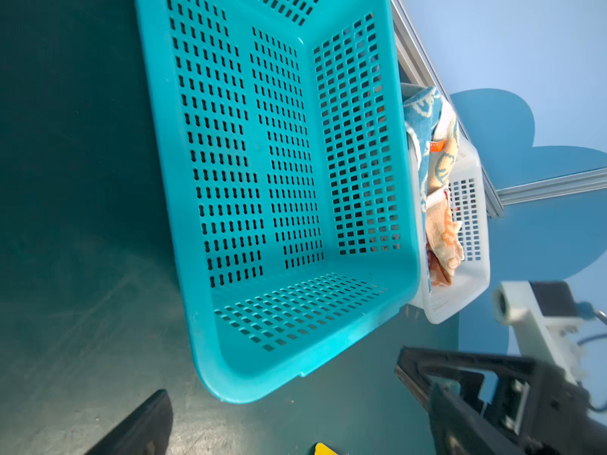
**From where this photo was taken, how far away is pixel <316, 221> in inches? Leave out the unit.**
13.0

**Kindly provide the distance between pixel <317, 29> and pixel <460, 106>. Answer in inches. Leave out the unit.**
14.9

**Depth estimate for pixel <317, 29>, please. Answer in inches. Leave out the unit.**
12.3

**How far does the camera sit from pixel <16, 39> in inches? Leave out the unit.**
6.0

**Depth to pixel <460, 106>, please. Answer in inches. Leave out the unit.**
21.1

